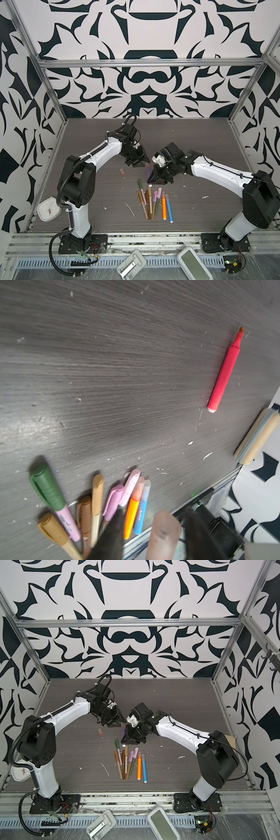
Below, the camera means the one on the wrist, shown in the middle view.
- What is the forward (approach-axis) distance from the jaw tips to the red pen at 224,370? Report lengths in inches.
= 7.8
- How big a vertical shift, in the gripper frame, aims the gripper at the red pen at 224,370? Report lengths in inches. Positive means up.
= 1.6
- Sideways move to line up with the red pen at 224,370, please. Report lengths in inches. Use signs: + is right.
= 4.4
